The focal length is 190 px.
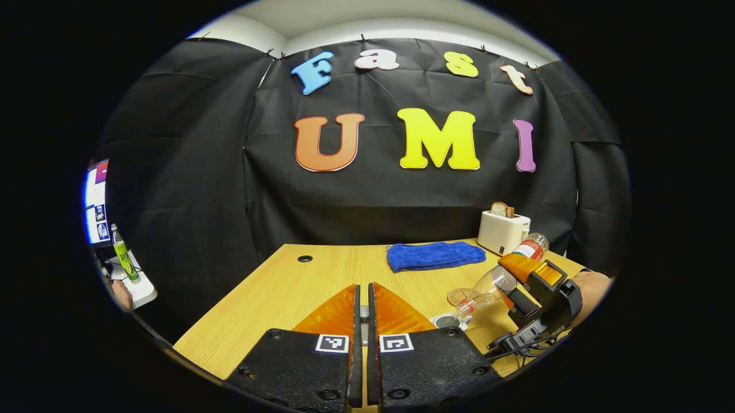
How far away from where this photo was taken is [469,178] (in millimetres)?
656

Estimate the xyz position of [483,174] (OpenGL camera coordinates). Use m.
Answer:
(0.500, 0.167, -0.642)

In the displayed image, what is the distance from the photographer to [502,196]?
65.1 centimetres

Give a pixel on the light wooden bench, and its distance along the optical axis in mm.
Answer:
(287, 292), 378 mm

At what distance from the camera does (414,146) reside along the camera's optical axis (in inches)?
26.42

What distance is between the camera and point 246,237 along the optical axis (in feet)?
2.291

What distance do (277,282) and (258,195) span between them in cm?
49.5

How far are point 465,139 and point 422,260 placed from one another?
576mm

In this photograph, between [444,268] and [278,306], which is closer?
[278,306]

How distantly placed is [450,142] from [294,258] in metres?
0.783

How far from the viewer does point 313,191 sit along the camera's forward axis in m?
0.712

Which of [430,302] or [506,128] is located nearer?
[430,302]

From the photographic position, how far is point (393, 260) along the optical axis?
1.807 ft

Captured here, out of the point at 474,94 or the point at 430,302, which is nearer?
the point at 430,302

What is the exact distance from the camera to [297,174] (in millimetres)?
714

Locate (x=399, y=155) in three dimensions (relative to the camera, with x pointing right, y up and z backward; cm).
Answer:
(13.8, 23.7, -68.3)

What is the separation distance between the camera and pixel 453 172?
66.4 cm

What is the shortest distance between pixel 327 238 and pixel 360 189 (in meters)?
0.278
